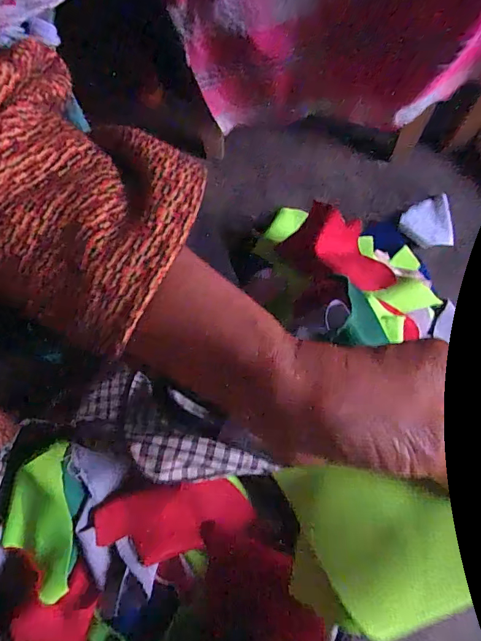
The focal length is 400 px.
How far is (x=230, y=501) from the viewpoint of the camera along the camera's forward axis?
0.491 metres

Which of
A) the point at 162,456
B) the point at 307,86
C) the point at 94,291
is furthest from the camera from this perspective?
the point at 307,86

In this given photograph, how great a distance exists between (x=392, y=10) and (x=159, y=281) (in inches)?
17.88

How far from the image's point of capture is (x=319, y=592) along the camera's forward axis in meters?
0.199

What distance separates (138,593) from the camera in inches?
18.35

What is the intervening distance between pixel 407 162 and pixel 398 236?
141 millimetres

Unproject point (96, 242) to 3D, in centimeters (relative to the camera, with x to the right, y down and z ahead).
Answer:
(-6.2, -3.3, 17.1)

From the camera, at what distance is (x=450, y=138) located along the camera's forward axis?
0.701 m

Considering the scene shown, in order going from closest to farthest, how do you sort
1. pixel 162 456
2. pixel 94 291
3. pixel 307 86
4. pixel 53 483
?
pixel 94 291 → pixel 162 456 → pixel 53 483 → pixel 307 86

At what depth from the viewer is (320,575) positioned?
197mm

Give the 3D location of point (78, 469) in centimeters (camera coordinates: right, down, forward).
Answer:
(-20.0, 18.4, 49.4)

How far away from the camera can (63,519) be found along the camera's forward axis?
0.479 m

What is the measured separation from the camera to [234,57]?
551 millimetres

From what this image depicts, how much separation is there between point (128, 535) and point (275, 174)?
2.119 feet

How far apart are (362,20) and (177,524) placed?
0.632 m

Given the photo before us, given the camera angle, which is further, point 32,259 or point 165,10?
point 165,10

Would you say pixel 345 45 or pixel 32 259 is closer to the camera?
pixel 32 259

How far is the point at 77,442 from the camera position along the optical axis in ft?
1.643

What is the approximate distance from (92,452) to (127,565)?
0.135 meters

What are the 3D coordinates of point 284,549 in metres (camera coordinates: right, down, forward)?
(0.052, 0.269, 0.470)

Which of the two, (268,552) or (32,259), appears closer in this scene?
(32,259)

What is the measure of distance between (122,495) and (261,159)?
61.6 cm

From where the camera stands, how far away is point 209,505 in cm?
49.1
